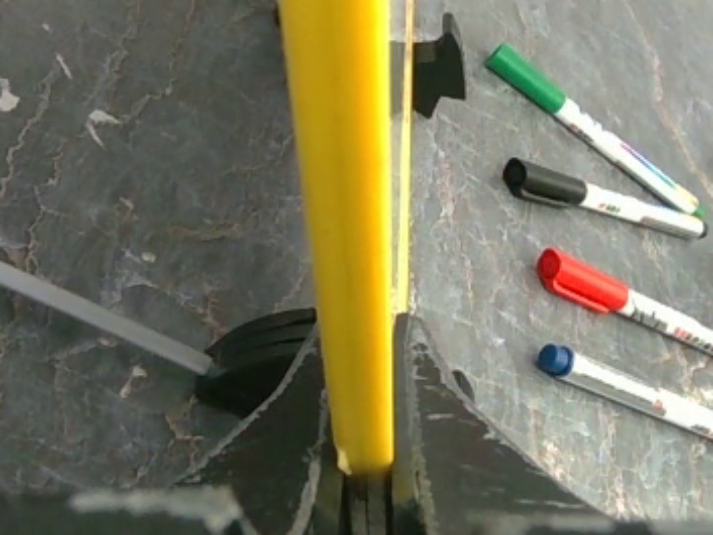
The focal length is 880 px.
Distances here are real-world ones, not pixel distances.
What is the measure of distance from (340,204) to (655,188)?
381 millimetres

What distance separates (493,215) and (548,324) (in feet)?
0.149

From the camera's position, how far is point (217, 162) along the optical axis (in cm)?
24.9

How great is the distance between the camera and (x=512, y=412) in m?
0.274

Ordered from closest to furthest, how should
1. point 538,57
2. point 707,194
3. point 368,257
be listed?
point 368,257
point 538,57
point 707,194

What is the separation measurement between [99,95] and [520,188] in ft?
0.556

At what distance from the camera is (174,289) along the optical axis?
218 mm

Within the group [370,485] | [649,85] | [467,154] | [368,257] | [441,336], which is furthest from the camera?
[649,85]

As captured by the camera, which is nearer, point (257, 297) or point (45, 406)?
point (45, 406)

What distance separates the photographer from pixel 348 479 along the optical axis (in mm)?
96

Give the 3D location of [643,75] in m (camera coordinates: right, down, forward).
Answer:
(0.169, -0.113, 0.506)

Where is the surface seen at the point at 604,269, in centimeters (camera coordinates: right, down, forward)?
(10.3, 0.1, 35.8)

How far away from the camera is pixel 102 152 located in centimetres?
22.5

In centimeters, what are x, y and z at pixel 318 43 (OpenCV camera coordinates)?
(-0.2, -1.4, 5.5)

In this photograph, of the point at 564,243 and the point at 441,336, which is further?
the point at 564,243

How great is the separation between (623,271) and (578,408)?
0.093 metres

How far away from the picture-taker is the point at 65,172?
214 millimetres

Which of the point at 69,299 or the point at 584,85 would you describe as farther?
the point at 584,85

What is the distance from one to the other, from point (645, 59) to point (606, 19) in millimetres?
36

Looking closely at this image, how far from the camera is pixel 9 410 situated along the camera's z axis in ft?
0.583

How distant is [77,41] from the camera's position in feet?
0.781

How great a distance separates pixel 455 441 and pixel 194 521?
63mm

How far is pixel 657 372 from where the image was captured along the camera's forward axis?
0.342 m
